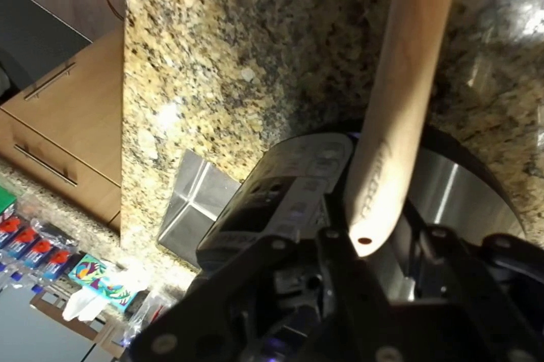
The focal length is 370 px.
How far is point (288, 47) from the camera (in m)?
0.300
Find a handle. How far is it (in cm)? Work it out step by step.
Pixel: (28, 154)
Opposite edges: (15, 144), (76, 185)
Size in the image = √((76 − 15)² + (185 − 144)²) = 73 px
Real size ≈ 21.1 cm
Distance from the camera = focal length × real size / size in the image = 370 × 21.1 / 73 = 106.9 cm
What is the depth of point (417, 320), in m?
0.090
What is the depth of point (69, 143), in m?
1.153
